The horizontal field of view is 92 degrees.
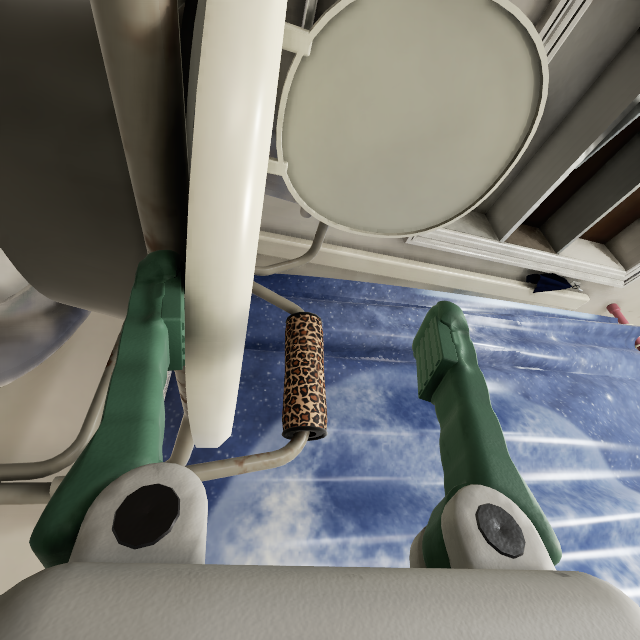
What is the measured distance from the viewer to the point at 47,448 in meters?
0.496

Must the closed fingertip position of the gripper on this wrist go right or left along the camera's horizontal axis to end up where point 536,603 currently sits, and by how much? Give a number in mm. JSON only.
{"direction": "right", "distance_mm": 32}

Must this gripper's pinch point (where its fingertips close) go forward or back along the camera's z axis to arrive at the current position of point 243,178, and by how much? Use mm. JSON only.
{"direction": "back", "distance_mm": 40}

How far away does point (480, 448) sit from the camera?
79mm

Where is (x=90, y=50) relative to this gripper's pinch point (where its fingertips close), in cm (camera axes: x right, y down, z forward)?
(-10.9, -12.6, 1.7)

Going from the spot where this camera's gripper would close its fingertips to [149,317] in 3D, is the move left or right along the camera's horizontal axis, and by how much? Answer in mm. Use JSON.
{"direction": "left", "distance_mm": 46}

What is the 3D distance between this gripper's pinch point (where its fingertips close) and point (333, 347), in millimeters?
744

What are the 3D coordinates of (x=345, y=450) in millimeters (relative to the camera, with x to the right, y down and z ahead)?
(57, 290, 686)

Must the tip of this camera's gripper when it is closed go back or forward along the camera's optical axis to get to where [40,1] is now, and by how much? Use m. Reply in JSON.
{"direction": "forward", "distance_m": 0.025}

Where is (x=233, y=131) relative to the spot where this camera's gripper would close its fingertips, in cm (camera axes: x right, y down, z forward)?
(-2.2, -4.9, -4.5)

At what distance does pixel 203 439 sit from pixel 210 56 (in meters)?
0.181

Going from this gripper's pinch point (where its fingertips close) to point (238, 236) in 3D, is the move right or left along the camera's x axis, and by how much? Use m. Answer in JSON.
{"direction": "left", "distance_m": 0.023}

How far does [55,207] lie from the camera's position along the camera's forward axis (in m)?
0.173

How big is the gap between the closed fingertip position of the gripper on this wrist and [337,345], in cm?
73.8

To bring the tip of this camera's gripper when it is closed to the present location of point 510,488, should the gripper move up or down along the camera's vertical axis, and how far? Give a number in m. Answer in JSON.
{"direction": "down", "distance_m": 0.045}

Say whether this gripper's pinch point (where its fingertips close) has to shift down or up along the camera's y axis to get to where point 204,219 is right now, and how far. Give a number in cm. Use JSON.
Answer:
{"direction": "up", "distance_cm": 2.5}

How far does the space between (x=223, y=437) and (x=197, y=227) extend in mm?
147

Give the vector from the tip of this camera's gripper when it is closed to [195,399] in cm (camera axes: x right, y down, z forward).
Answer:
(-5.3, 4.3, 0.4)

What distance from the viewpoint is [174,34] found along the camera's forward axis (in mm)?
92
